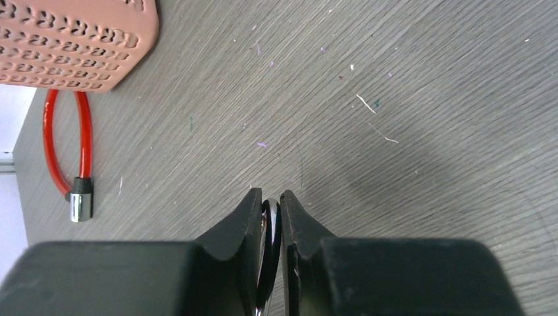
Relative to the camera, is the spot at pixel x=394, y=83 nearer than the spot at pixel x=318, y=166?
1) No
2) Yes
2) Yes
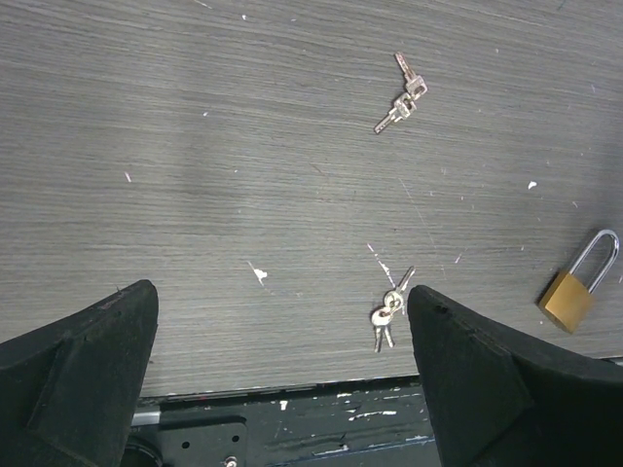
Relative to the camera, is the spot at pixel x=259, y=311 nearer than the spot at pixel x=455, y=213?
1) Yes
2) No
1) Yes
